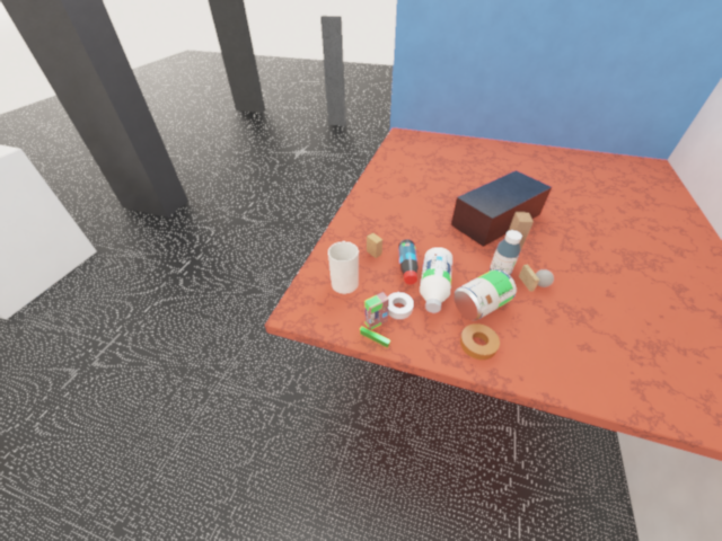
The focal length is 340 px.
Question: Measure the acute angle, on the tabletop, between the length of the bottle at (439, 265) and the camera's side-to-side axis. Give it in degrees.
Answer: about 77°

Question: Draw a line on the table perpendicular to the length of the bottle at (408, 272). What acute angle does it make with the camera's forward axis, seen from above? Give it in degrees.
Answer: about 89°

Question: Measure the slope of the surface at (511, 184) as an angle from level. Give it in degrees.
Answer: about 0°

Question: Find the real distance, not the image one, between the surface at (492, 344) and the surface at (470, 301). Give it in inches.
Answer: about 4 inches

